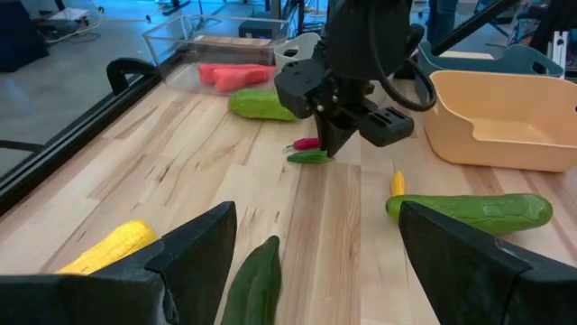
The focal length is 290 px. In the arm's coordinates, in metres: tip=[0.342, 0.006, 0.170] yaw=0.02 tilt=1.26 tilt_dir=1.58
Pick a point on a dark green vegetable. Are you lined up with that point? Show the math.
Dark green vegetable: at (255, 287)
Where the gripper would land if lowered straight down: below the image
Error right in the image ≈ -0.037 m
Error up in the image ≈ 0.054 m
Image right, in the arm's axes = (cos(yaw), sin(yaw)) = (cos(0.02), sin(0.02)) = (1.000, 0.020)
Image up, in the arm's axes = (-sin(yaw), cos(yaw)) = (-0.020, 1.000)
Move = error right × image right + error up × image up = -0.037 × (1.000, 0.020) + 0.054 × (-0.020, 1.000) = (-0.038, 0.053) m
Goal = tip + move = (0.342, 0.006) + (-0.038, 0.053) = (0.304, 0.059) m
Length of the move = √((-0.038)² + 0.053²) = 0.065 m
Lined up (within 0.02 m)? 0.065 ≥ 0.02, so no
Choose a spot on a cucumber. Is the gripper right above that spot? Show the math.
Cucumber: at (511, 212)
Where the gripper would land if lowered straight down: below the image
Error right in the image ≈ 0.213 m
Error up in the image ≈ 0.126 m
Image right, in the arm's axes = (cos(yaw), sin(yaw)) = (cos(0.02), sin(0.02)) = (1.000, 0.020)
Image up, in the arm's axes = (-sin(yaw), cos(yaw)) = (-0.020, 1.000)
Move = error right × image right + error up × image up = 0.213 × (1.000, 0.020) + 0.126 × (-0.020, 1.000) = (0.210, 0.130) m
Goal = tip + move = (0.342, 0.006) + (0.210, 0.130) = (0.552, 0.136) m
Length of the move = √(0.210² + 0.130²) = 0.247 m
Lined up (within 0.02 m)? 0.247 ≥ 0.02, so no
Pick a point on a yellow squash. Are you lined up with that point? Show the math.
Yellow squash: at (132, 235)
Where the gripper would land if lowered straight down: below the image
Error right in the image ≈ -0.153 m
Error up in the image ≈ 0.097 m
Image right, in the arm's axes = (cos(yaw), sin(yaw)) = (cos(0.02), sin(0.02)) = (1.000, 0.020)
Image up, in the arm's axes = (-sin(yaw), cos(yaw)) = (-0.020, 1.000)
Move = error right × image right + error up × image up = -0.153 × (1.000, 0.020) + 0.097 × (-0.020, 1.000) = (-0.155, 0.094) m
Goal = tip + move = (0.342, 0.006) + (-0.155, 0.094) = (0.187, 0.100) m
Length of the move = √((-0.155)² + 0.094²) = 0.181 m
Lined up (within 0.02 m)? 0.181 ≥ 0.02, so no
